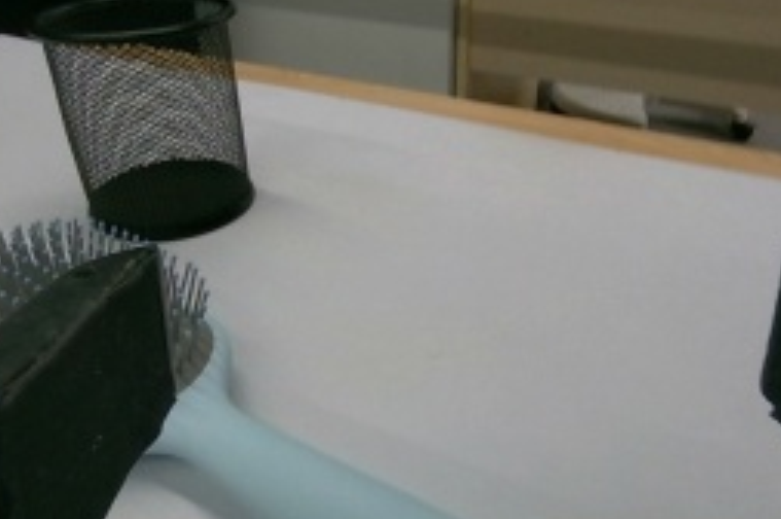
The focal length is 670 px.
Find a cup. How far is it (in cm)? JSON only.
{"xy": [134, 44], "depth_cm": 27.1}
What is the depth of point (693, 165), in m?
0.39
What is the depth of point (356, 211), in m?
0.34
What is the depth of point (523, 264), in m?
0.30
